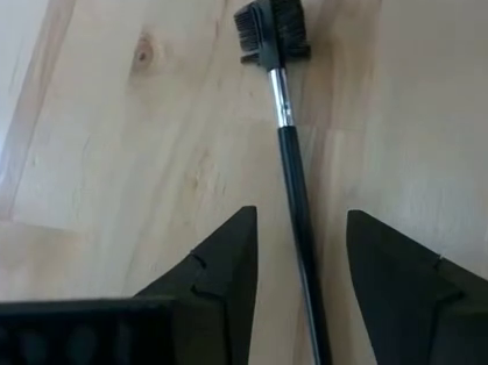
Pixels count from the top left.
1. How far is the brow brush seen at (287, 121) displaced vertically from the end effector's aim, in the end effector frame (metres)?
0.025 m up.
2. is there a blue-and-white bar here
No.
